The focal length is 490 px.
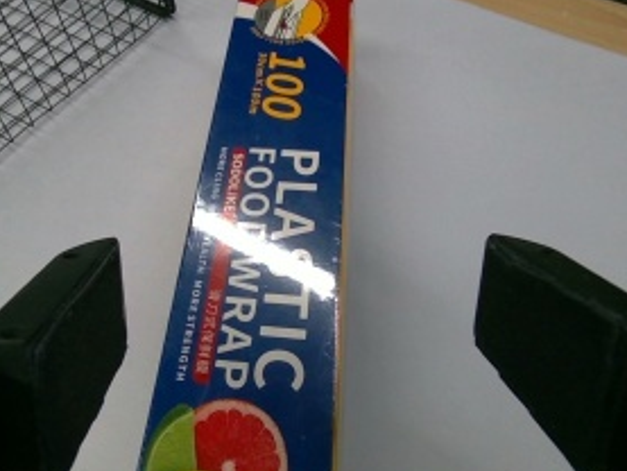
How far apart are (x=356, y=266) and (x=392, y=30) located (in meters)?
0.15

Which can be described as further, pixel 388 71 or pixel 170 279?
pixel 388 71

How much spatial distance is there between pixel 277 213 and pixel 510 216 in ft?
0.40

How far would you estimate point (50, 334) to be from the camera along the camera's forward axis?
64 mm

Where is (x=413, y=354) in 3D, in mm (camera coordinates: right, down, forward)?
(39, 47, 200)

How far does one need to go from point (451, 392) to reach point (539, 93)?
167mm

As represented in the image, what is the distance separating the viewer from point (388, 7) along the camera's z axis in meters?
0.30

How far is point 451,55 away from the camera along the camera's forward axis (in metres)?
0.28

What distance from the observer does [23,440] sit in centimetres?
6.2

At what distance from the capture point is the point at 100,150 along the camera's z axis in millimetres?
239

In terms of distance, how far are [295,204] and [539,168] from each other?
14.2 cm

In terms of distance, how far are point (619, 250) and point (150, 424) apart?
0.21 meters

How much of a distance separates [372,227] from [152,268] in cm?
10.0

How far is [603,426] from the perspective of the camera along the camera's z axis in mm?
74

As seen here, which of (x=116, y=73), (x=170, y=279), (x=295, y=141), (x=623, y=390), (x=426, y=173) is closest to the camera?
(x=623, y=390)

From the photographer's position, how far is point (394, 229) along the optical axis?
0.741 feet

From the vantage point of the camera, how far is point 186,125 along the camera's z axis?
24.9 cm

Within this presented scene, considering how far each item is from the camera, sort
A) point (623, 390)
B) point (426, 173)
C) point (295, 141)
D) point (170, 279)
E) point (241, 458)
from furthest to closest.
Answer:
point (426, 173) → point (170, 279) → point (295, 141) → point (241, 458) → point (623, 390)

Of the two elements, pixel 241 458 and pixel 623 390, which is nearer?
pixel 623 390

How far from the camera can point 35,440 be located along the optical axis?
62 mm

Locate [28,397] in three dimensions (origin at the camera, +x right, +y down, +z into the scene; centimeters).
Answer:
(-3.7, 2.1, 6.0)

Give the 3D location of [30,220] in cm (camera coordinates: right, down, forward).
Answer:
(-13.3, -0.7, 21.8)
